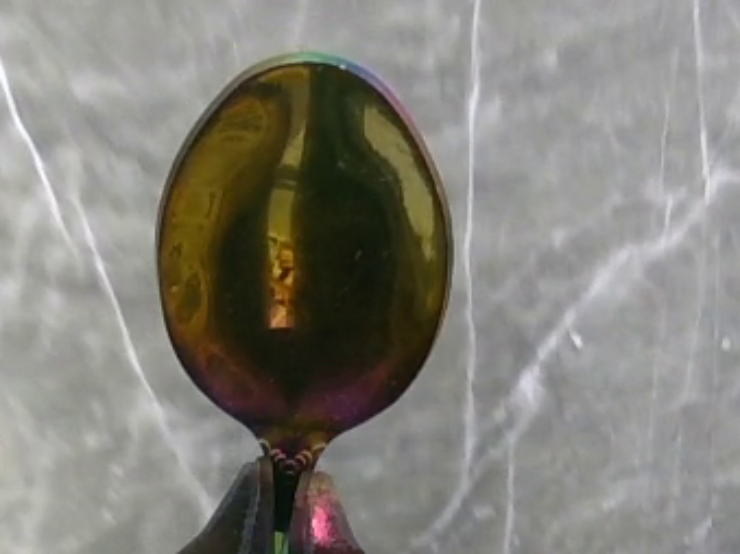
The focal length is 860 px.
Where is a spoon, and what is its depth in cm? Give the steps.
Location: (302, 243)
Edges: (177, 351), (444, 198)
Size in pixels = √((444 − 177)² + (351 − 198)²) = 308 px
Actual size ≈ 4.7 cm
Depth = focal length × actual size ÷ size in pixels = 860 × 4.7 ÷ 308 = 13.1 cm
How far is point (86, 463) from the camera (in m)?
0.31
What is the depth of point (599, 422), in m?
0.36
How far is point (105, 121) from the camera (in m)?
0.32
